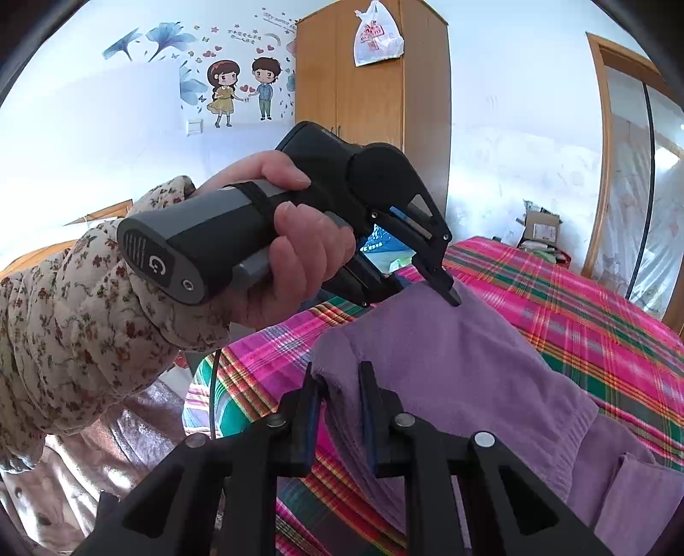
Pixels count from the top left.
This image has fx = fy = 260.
- the garment at <462, 359> depth from viewpoint: 0.184 m
- direct distance the garment at <462, 359>–the wooden wardrobe at <367, 86>: 1.529 m
- depth of the wooden wardrobe at <367, 86>: 1.091 m
- measured distance the point at <447, 194> to the point at <426, 248>: 1.786 m
